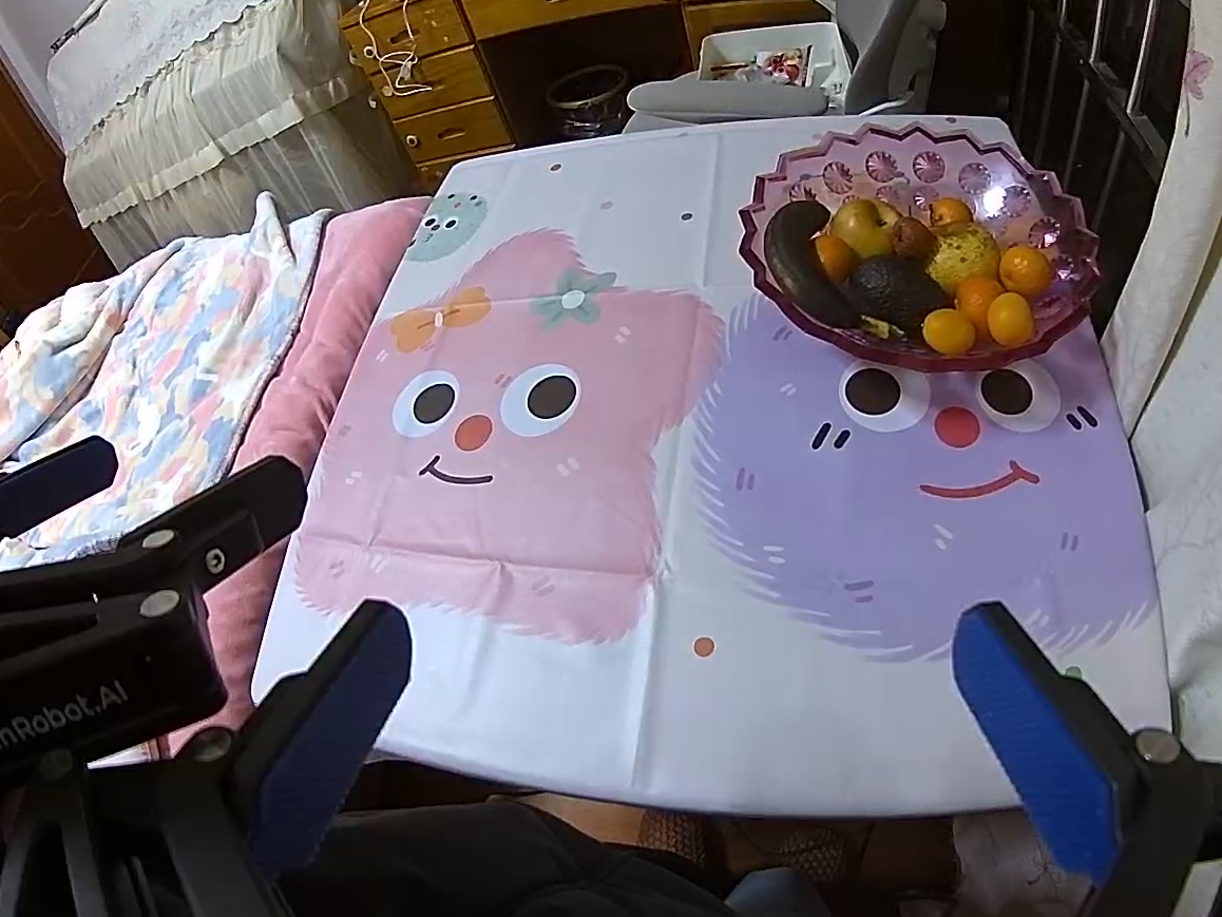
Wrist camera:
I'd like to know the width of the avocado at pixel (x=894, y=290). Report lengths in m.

Approx. 0.058 m

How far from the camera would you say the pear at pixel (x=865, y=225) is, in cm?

Approx. 45.3 cm

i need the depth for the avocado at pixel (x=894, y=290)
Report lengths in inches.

Approx. 16.5 in

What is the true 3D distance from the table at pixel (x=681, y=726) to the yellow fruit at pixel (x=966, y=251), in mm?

Approx. 375 mm

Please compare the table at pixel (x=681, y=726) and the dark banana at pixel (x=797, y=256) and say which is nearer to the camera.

The table

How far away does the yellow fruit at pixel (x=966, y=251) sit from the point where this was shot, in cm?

Approx. 42.7 cm

